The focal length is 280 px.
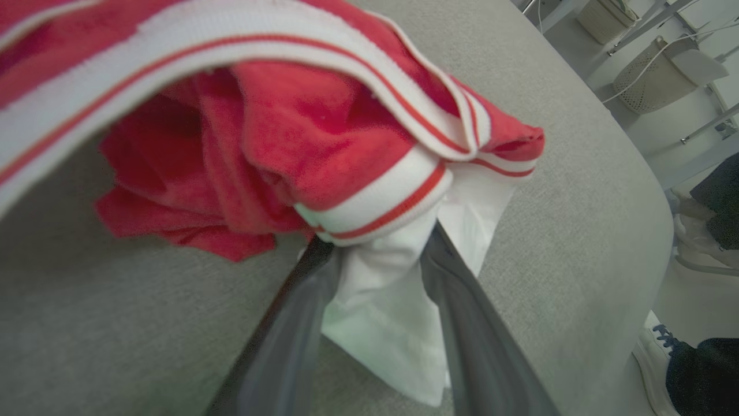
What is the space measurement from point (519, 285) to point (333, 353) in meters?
0.134

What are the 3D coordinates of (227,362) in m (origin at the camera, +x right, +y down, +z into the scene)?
(-0.052, 0.062, 0.104)

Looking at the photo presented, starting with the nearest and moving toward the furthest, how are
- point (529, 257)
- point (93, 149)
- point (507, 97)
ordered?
point (93, 149), point (529, 257), point (507, 97)

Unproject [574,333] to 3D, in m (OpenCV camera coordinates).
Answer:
(0.145, 0.095, 0.191)

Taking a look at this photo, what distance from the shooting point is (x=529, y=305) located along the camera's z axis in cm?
18.2

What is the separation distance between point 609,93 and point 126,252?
170.8cm

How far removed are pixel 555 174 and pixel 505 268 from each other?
0.424ft

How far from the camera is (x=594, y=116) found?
347mm

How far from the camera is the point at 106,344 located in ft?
0.300

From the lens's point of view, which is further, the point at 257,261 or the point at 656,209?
the point at 656,209

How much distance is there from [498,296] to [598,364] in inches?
4.08

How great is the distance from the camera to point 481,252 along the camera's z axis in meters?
0.166

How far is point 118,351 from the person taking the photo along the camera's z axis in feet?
0.302

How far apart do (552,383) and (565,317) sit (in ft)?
0.154

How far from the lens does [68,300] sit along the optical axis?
9.2cm

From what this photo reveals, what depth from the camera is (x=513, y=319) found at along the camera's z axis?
17.2 cm

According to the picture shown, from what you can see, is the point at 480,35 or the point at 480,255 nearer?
the point at 480,255

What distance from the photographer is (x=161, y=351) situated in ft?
0.317

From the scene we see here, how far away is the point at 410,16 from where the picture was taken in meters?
0.278

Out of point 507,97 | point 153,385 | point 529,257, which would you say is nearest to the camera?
point 153,385

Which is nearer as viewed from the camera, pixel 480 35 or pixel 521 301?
pixel 521 301

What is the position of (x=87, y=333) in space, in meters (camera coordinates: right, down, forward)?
(-0.095, 0.046, 0.090)

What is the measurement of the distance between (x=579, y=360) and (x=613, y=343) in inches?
1.94
